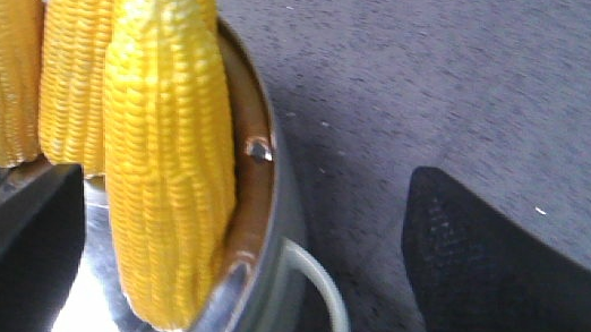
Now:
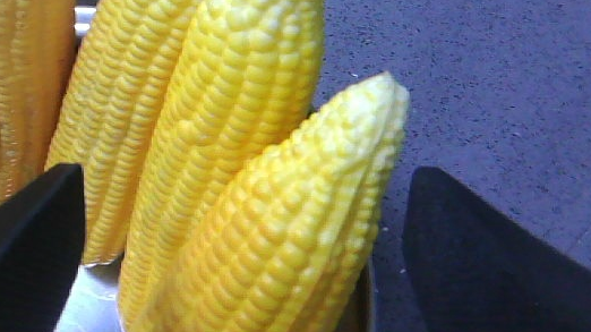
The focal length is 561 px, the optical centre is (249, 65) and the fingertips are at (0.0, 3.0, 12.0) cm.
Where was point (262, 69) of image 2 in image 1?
out of view
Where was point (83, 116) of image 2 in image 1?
[58, 56]
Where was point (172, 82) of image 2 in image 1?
[114, 17]
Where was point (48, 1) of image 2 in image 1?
out of view
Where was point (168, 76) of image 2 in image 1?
[112, 14]
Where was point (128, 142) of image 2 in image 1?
[96, 70]
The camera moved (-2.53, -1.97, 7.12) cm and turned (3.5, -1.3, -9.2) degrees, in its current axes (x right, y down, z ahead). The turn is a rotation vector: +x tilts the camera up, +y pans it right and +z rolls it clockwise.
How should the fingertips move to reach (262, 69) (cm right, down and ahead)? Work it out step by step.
Same point in image 1: out of view, so can't triangulate
Estimated depth ≈ 14.4 cm
Right of the camera = (x − centre x) × depth / focal length = (262 − 249) × 14.4 / 561 = 0.3 cm
Down from the camera = (y − centre y) × depth / focal length = (69 − 65) × 14.4 / 561 = 0.1 cm
From the fingertips = (right, down, depth) − fingertips = (0.3, 0.1, 14.4) − (0.0, 3.0, 12.0) = (0.3, -2.9, 2.4) cm
Between the fingers? no
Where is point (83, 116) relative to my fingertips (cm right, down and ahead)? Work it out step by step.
Same point in image 1: (58, 56)
Lens distortion: small
Corrected for the turn = (58, 56) rotated by (-3.5, 1.3, 9.2) degrees = (73, 61)
Disparity in y = 61 − 116 = -55 px
Pixels from centre = 61 − 65 = -4 px
Depth = (focal length × move down − pixels from centre × move ahead) / disparity = (561 × (-1.97) − (-4) × 7.12) / (-55) = (-1105.17 − (-28.48)) / (-55) = -1076.69 / (-55) = 19.6 cm
Right of the camera = (x − centre x) × depth / focal length = (83 − 249) × 19.6 / 561 = -5.8 cm
Down from the camera = (y − centre y) × depth / focal length = (116 − 65) × 19.6 / 561 = 1.8 cm
From the fingertips = (right, down, depth) − fingertips = (-5.8, 1.8, 19.6) − (0.0, 3.0, 12.0) = (-5.8, -1.2, 7.6) cm
Between the fingers? no
